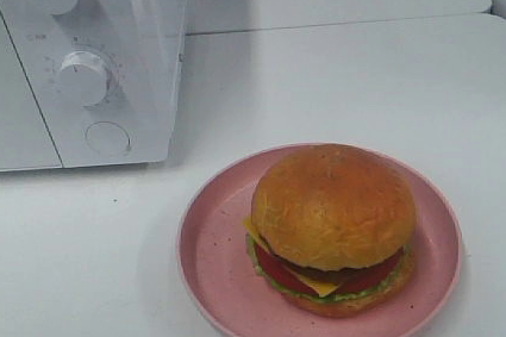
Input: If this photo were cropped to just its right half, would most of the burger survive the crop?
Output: yes
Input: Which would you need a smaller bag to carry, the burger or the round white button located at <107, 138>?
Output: the round white button
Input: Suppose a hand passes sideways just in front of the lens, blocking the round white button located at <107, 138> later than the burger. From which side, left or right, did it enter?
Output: right
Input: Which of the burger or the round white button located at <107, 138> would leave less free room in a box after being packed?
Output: the burger
